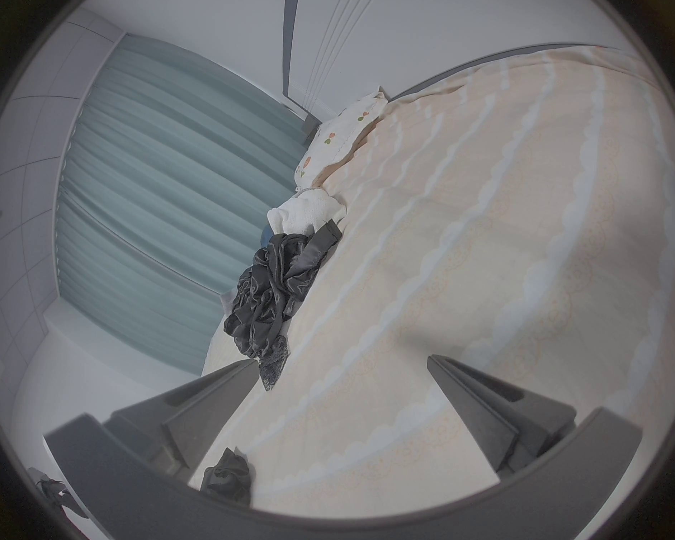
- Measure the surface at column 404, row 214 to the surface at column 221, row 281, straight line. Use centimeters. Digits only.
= 182.5
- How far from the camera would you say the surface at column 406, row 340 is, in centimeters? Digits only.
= 13.1
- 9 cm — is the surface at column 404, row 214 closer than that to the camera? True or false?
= False
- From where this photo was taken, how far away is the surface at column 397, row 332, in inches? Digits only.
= 5.5
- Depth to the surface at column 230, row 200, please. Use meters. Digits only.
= 1.307
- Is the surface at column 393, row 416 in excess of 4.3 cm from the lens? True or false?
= True
